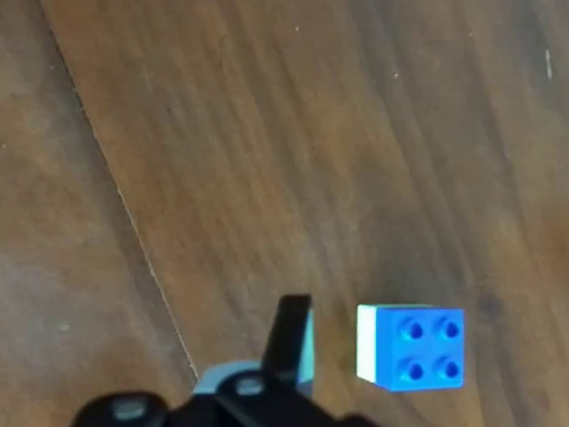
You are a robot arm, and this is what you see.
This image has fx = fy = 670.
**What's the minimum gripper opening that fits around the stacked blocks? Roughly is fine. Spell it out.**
Three centimetres.

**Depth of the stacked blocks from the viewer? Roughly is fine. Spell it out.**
Twenty-six centimetres.

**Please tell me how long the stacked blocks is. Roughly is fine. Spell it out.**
Five centimetres.

